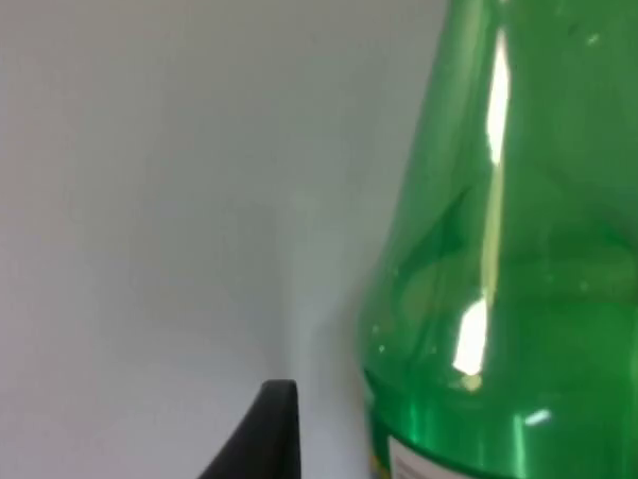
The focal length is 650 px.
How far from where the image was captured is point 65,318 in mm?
141

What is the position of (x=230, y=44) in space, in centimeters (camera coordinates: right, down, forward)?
(-1.7, -3.9, 13.0)

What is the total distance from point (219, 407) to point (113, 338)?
2.8 centimetres

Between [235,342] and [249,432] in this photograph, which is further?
[235,342]

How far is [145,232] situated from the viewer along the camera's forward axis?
0.14 m

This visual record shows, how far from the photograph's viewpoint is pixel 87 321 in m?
0.14

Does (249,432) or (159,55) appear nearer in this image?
(249,432)

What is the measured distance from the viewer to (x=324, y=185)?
0.14 metres

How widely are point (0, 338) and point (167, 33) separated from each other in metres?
0.07

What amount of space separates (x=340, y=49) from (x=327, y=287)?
4.9 cm

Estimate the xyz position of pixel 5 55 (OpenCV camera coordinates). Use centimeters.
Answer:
(-6.2, -3.6, 13.0)

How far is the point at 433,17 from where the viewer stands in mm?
130

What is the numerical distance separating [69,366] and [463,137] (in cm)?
9.8

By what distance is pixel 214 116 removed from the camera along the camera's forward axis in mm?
133

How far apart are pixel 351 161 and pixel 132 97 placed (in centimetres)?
4.6

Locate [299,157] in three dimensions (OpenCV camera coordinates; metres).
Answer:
(-0.004, -0.017, 0.135)

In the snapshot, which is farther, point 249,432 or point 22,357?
point 22,357

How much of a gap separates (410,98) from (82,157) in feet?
0.22

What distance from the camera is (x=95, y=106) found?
13.2 cm

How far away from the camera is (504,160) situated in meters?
0.13

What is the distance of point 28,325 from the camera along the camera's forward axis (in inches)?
5.57
